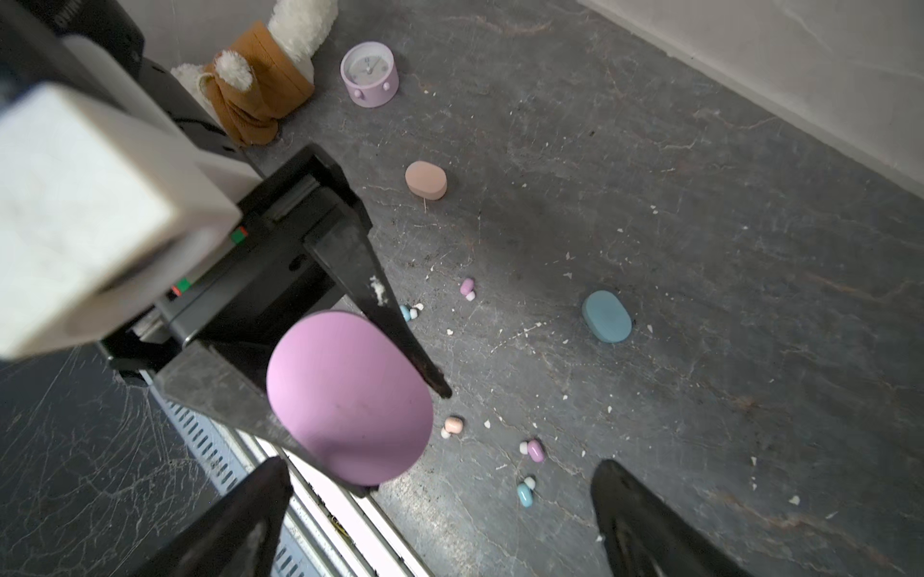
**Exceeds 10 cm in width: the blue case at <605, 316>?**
No.

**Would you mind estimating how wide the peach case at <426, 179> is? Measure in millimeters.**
Something like 63 mm.

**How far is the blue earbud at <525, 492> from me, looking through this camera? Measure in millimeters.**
About 356 mm from the camera.

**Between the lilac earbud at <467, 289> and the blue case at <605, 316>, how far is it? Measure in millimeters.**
It comes to 167 mm.

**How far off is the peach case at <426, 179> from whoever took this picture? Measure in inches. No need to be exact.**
17 in.

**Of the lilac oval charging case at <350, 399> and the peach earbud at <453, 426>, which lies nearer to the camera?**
The lilac oval charging case is closer to the camera.

